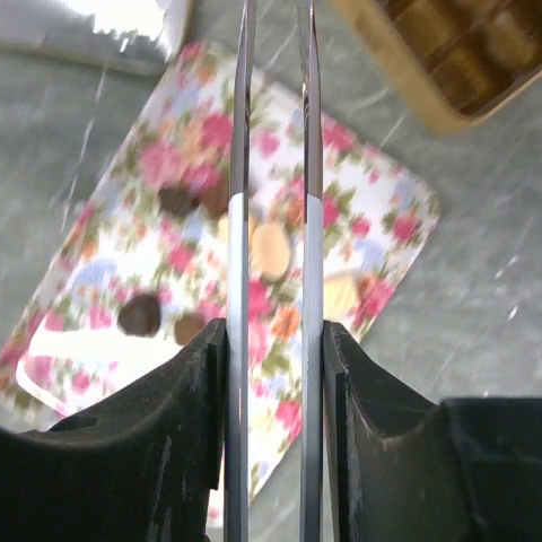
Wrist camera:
- Say the depth of the chocolate at 140,313.
- approx. 34.7 cm
- What width must the gripper clear to close on the chocolate at 140,313?
- approx. 2.9 cm
- How far apart are the floral tray at 134,248 and the chocolate at 140,313 in real space, point to point?
- approx. 4.7 cm
